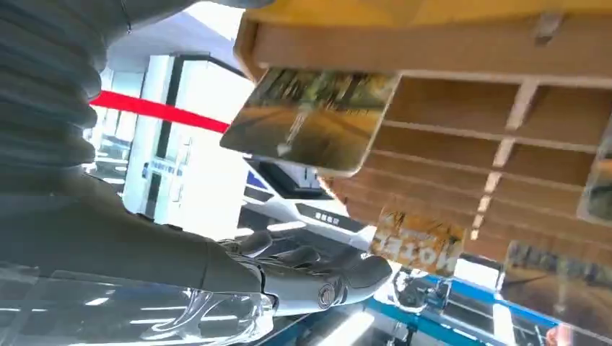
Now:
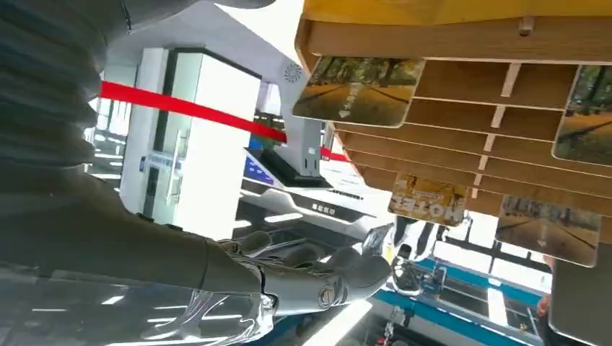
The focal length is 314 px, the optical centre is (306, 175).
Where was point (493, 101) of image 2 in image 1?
[496, 133]
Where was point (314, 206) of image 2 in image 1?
[317, 215]
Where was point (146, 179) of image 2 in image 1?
[148, 185]
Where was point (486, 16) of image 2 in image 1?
[485, 14]
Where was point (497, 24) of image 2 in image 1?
[502, 26]
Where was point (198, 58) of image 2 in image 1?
[203, 65]
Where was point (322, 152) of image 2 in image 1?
hidden
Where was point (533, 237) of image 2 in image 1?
[549, 301]
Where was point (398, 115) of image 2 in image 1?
[353, 155]
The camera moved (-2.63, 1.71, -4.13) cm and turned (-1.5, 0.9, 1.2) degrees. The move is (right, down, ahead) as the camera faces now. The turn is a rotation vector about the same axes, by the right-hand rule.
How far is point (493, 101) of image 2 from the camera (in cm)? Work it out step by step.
Same point in image 1: (496, 133)
Lens distortion: small
Without the rotation = (496, 133) rotated by (1.5, -0.9, -1.2) degrees = (489, 121)
Shift in y = 121 − 101 = 20 px
Pixels from centre = 121 − 175 = -54 px
Depth = (focal length × move down − pixels from centre × move ahead) / shift = (314 × 1.71 − (-54) × (-4.13)) / 20 = (536.94 − 223.02) / 20 = 313.92 / 20 = 15.7 cm
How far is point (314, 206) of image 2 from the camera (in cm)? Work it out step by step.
Same point in image 1: (317, 215)
Lens distortion: small
Without the rotation = (317, 215) rotated by (1.5, -0.9, -1.2) degrees = (313, 206)
Shift in x = 313 − 314 = -1 px, too small to triangulate
Depth ≈ 875.0 cm
